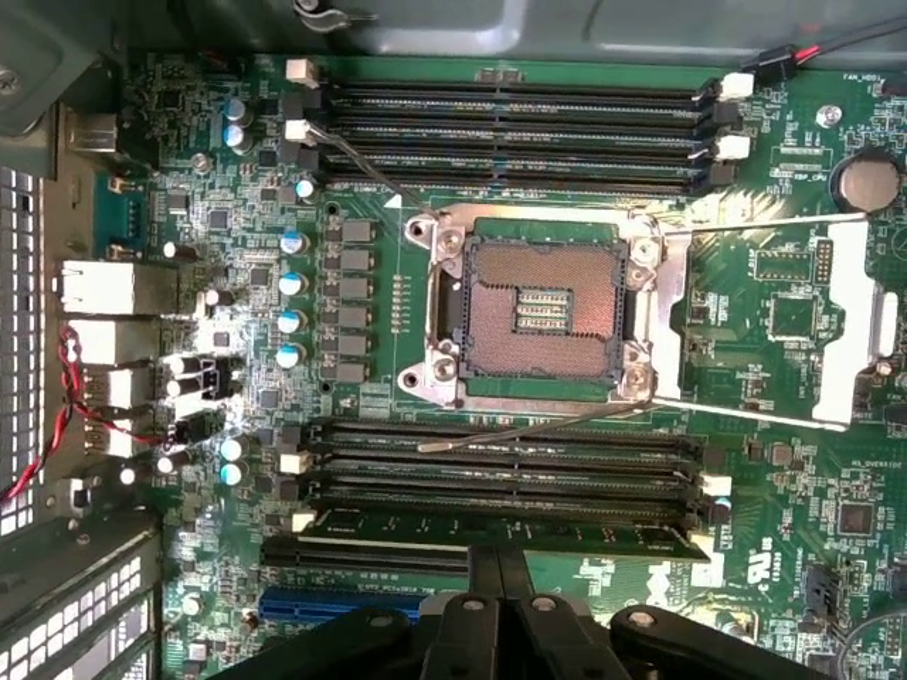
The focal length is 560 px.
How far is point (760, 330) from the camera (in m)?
0.204
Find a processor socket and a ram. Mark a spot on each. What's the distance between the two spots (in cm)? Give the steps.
Processor socket: at (546, 303), depth ≈ 20.7 cm
Ram: at (595, 536), depth ≈ 19.2 cm
Gap in the image plane ≈ 8.3 cm
Depth gap = 20.7 − 19.2 = 1.5 cm
Distance = √(gap in the image plane² + depth gap²) = √(8.3² + 1.5²) = 8.4 cm
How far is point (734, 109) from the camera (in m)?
0.185
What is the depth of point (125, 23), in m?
0.183
